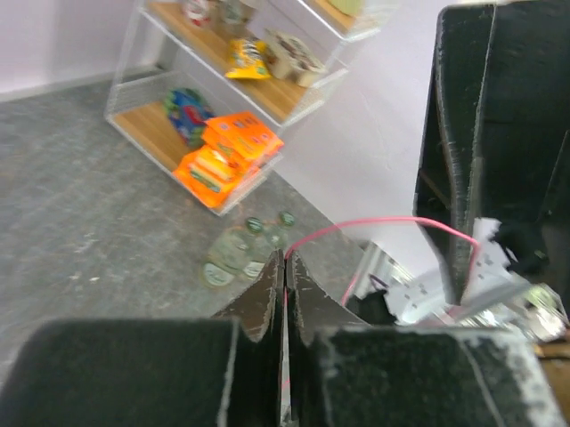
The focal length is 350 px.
Prompt: I want to know how far the surface at (x=77, y=130) is from the camera.
a. 16.7 inches
b. 25.3 inches
Response: b

Prompt: what depth is the surface at (x=302, y=281) at
a. 6.3 inches
b. 9.5 inches
c. 4.2 inches
Response: c

Prompt: Report the depth value at the surface at (x=339, y=183).
a. 34.2 inches
b. 72.8 inches
Response: a

Prompt: Depth to the surface at (x=236, y=31), please.
a. 91.8 inches
b. 48.1 inches
c. 25.2 inches
Response: c

Prompt: From the camera, how far is the surface at (x=402, y=107)?
a. 48.9 inches
b. 28.7 inches
Response: b

Prompt: the depth at the surface at (x=386, y=136)?
a. 30.4 inches
b. 79.9 inches
c. 49.2 inches
Response: a

Prompt: Depth of the surface at (x=488, y=114) from the viewer?
a. 11.3 inches
b. 5.9 inches
c. 40.9 inches
d. 21.4 inches
Response: b

